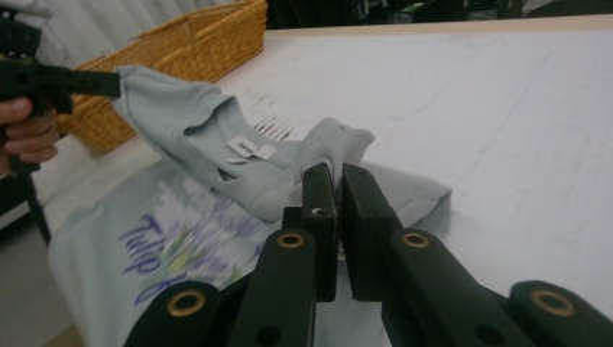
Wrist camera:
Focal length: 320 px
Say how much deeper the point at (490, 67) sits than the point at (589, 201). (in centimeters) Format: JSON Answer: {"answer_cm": 14.1}
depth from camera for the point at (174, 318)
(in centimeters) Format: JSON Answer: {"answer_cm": 5.4}
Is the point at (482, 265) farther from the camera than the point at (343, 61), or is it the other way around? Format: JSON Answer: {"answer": "point at (343, 61)"}
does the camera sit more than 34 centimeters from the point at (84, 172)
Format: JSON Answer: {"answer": true}
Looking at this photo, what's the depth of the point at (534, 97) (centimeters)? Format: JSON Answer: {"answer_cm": 26.9}
